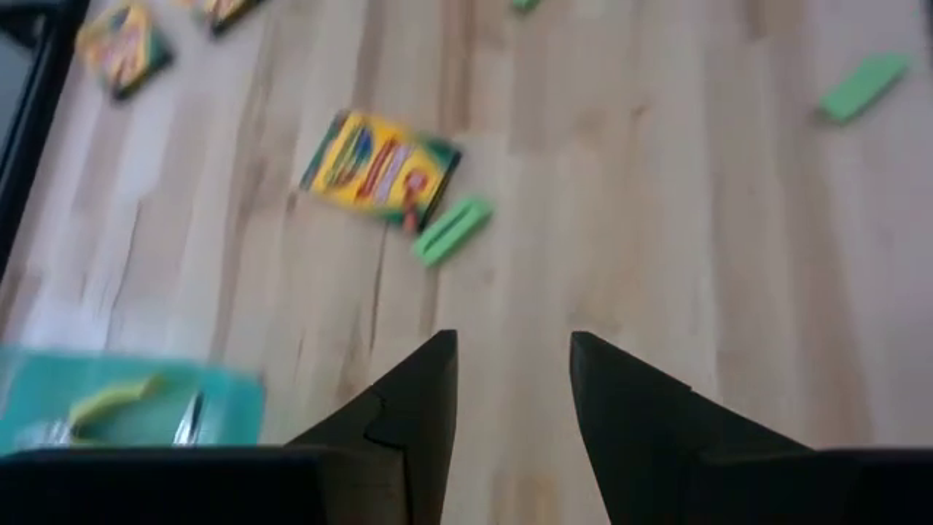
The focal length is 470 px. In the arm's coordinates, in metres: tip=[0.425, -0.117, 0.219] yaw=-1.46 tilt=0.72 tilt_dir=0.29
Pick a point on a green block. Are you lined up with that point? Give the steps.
Green block: pixel (853, 95)
Where the gripper would land if lowered straight down: (538, 407)
Error right in the image ≈ 0.208 m
Error up in the image ≈ 0.182 m
Image right, in the arm's axes = (cos(yaw), sin(yaw)) = (cos(-1.46), sin(-1.46)) = (0.111, -0.994)
Image up, in the arm's axes = (-sin(yaw), cos(yaw)) = (0.994, 0.111)
Move = error right · image right + error up · image up = 0.208 · (0.111, -0.994) + 0.182 · (0.994, 0.111) = (0.204, -0.187) m
New position = tip + move = (0.425, -0.117) + (0.204, -0.187) = (0.629, -0.304) m
Distance to move = √(0.204² + (-0.187)²) = 0.277 m
Lined up (within 0.02 m)? 0.277 ≥ 0.02, so no
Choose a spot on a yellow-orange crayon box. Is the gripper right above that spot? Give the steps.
Yellow-orange crayon box: pixel (381, 168)
Where the gripper would land if lowered straight down: (538, 407)
Error right in the image ≈ -0.106 m
Error up in the image ≈ 0.171 m
Image right, in the arm's axes = (cos(yaw), sin(yaw)) = (cos(-1.46), sin(-1.46)) = (0.111, -0.994)
Image up, in the arm's axes = (-sin(yaw), cos(yaw)) = (0.994, 0.111)
Move = error right · image right + error up · image up = -0.106 · (0.111, -0.994) + 0.171 · (0.994, 0.111) = (0.158, 0.124) m
New position = tip + move = (0.425, -0.117) + (0.158, 0.124) = (0.583, 0.007) m
Distance to move = √(0.158² + 0.124²) = 0.201 m
Lined up (within 0.02 m)? 0.201 ≥ 0.02, so no
